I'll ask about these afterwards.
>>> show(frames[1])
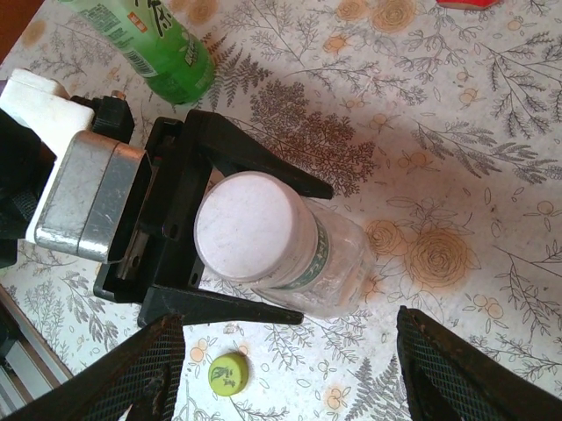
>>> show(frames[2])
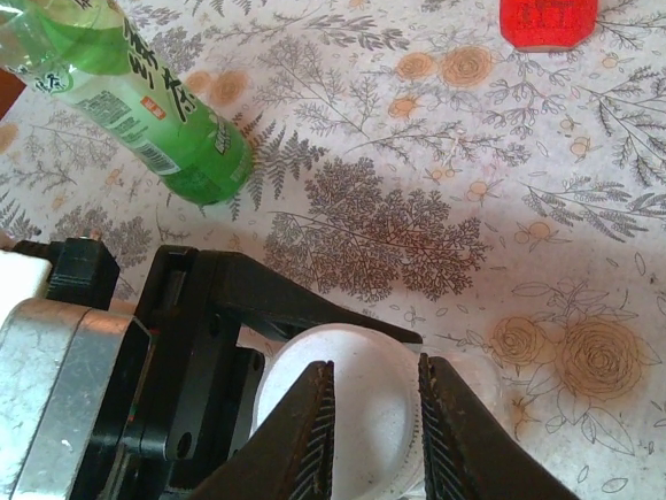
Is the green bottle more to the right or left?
Left

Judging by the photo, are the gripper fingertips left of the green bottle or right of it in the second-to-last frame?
Right

